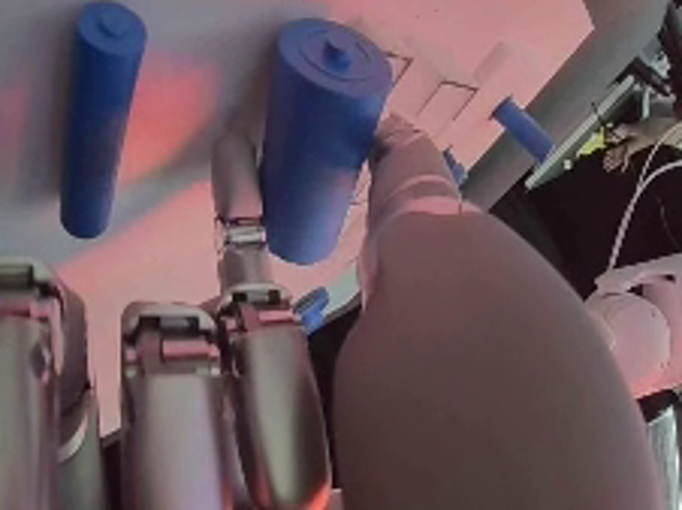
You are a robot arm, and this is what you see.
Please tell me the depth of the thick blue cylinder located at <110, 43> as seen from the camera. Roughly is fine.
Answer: ~6 centimeters
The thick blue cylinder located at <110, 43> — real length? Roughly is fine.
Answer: ~5 centimeters
